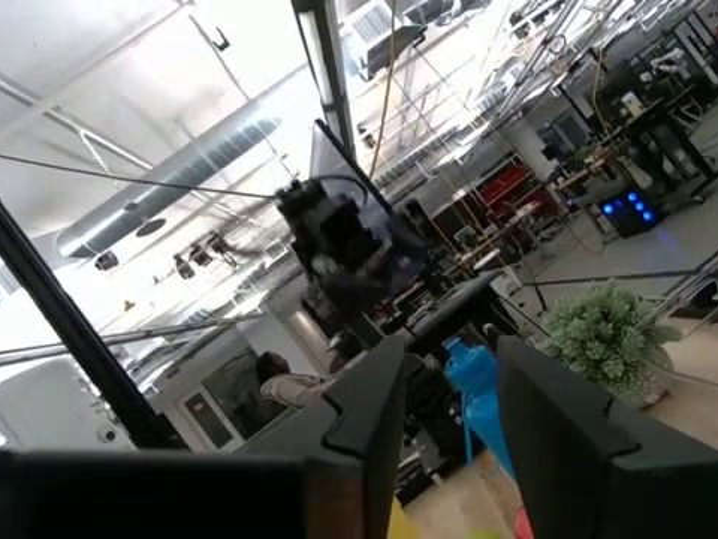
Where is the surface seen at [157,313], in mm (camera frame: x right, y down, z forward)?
(-1767, 392, 4468)

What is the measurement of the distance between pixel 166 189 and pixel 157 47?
38.74 inches

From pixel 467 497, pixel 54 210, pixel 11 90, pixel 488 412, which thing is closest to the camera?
pixel 488 412

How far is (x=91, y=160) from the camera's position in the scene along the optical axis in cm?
315.9

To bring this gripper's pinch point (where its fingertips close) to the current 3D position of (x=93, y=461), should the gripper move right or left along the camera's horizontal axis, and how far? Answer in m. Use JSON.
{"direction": "left", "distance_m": 0.039}

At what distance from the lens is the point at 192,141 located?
3374 millimetres

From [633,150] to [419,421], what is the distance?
4.529m

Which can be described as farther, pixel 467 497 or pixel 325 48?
pixel 325 48

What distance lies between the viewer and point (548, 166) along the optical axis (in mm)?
4547

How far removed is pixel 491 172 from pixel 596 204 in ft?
3.464

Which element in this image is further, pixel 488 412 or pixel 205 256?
pixel 205 256

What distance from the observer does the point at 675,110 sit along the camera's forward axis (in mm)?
4392

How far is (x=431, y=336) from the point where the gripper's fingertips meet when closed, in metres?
1.177

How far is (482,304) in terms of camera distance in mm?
1322

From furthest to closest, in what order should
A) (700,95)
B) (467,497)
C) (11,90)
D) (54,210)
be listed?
1. (700,95)
2. (54,210)
3. (11,90)
4. (467,497)

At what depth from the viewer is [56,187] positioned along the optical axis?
3124mm

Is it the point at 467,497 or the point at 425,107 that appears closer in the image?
the point at 467,497

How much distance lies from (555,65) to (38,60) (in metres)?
4.072

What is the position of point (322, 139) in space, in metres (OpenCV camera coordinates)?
(-0.086, -0.312, 1.190)

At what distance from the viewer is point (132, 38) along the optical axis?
2486mm

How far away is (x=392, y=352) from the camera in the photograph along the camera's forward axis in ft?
0.309

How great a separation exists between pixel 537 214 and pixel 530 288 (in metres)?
0.715

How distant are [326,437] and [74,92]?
10.065 ft

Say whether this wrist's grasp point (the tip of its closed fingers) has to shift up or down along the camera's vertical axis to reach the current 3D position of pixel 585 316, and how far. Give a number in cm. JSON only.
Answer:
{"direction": "down", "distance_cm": 3.3}

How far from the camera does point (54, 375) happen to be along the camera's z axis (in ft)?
11.707

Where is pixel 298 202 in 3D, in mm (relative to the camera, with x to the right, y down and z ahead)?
(-71, -80, 596)

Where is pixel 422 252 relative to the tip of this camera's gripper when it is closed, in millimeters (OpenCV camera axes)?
(50, -38, 422)
